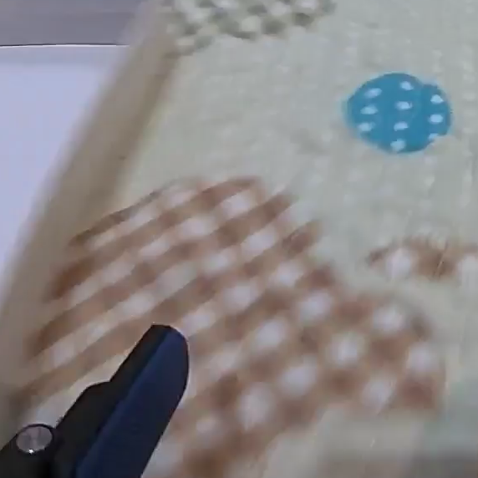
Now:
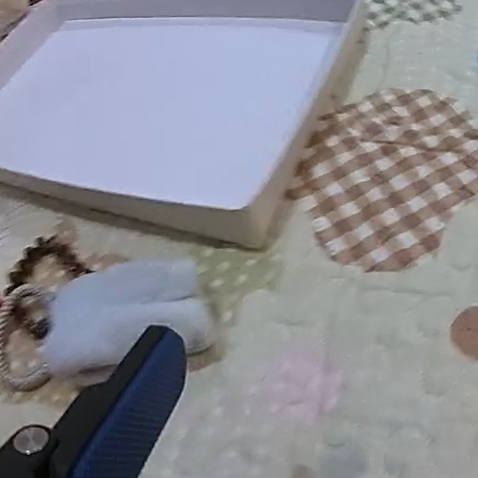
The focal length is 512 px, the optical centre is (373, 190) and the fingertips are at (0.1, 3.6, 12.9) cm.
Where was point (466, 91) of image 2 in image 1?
[318, 176]
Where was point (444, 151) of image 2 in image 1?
[264, 319]
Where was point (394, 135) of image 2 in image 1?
[179, 283]
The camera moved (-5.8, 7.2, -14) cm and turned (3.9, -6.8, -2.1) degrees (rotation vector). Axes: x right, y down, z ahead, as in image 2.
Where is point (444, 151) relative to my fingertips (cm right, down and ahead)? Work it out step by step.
Match in image 1: (264, 319)
Lens distortion: small
Corrected for the turn = (264, 319) rotated by (-3.9, 6.8, 2.1) degrees = (320, 351)
Parallax in y = 351 − 151 = 200 px
Pixels from centre = 351 − 190 = 161 px
Depth = (focal length × move down − pixels from centre × move ahead) / parallax = (512 × 7.2 − 161 × (-14)) / 200 = (3686.4 − (-2254)) / 200 = 5940.4 / 200 = 29.7 cm
Right of the camera = (x − centre x) × depth / focal length = (444 − 373) × 29.7 / 512 = 4.1 cm
Down from the camera = (y − centre y) × depth / focal length = (151 − 190) × 29.7 / 512 = -2.3 cm
Offset = (right, down, depth) − fingertips = (4.1, -2.3, 29.7) − (0.1, 3.6, 12.9) = (4.0, -5.9, 16.8) cm
Would the fingertips close on that exact spot? no
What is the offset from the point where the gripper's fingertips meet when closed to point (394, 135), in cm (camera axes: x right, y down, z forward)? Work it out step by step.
Match in image 1: (179, 283)
Lens distortion: noticeable, but triangulation still works here
Corrected for the turn = (179, 283) rotated by (-3.9, 6.8, 2.1) degrees = (240, 309)
Parallax in y = 309 − 135 = 174 px
Pixels from centre = 309 − 190 = 119 px
Depth = (focal length × move down − pixels from centre × move ahead) / parallax = (512 × 7.2 − 119 × (-14)) / 174 = (3686.4 − (-1666)) / 174 = 5352.4 / 174 = 30.8 cm
Right of the camera = (x − centre x) × depth / focal length = (394 − 373) × 30.8 / 512 = 1.3 cm
Down from the camera = (y − centre y) × depth / focal length = (135 − 190) × 30.8 / 512 = -3.3 cm
Offset = (right, down, depth) − fingertips = (1.3, -3.3, 30.8) − (0.1, 3.6, 12.9) = (1.2, -6.9, 17.9) cm
Would the fingertips close on that exact spot? no
